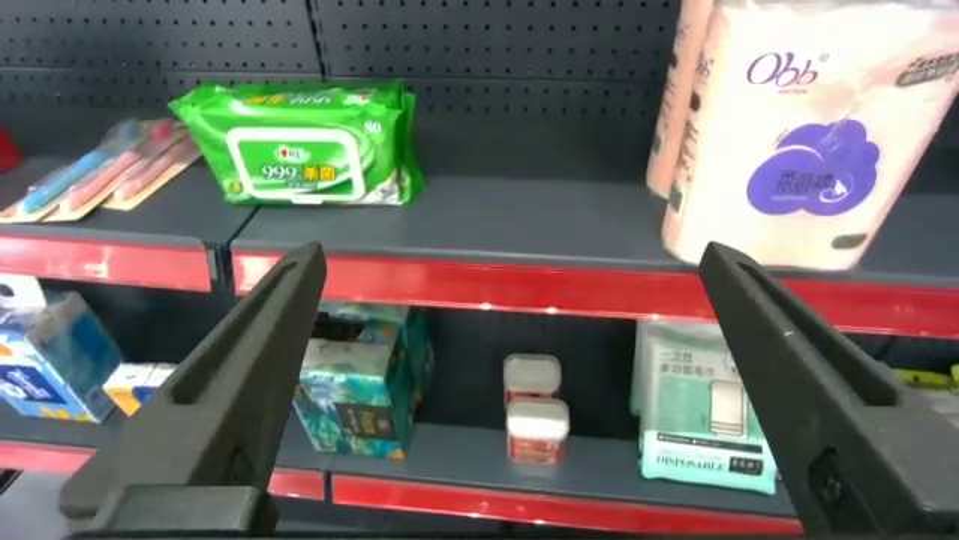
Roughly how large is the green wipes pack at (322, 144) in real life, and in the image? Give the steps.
Actual span: about 18.9 cm
Opposite edges: (199, 146), (410, 143)
Apparent span = sqrt((410 - 199)^2 + (146 - 143)^2) = 211 px
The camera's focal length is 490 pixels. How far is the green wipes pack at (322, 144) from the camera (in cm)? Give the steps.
Depth = focal length * actual span / apparent span = 490 * 18.9 / 211 = 43.9 cm
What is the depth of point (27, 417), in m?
0.723
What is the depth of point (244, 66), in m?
0.626
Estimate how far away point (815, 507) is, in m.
0.087
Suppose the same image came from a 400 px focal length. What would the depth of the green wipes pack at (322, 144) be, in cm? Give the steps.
Depth = focal length * actual span / apparent span = 400 * 18.9 / 211 = 35.8 cm
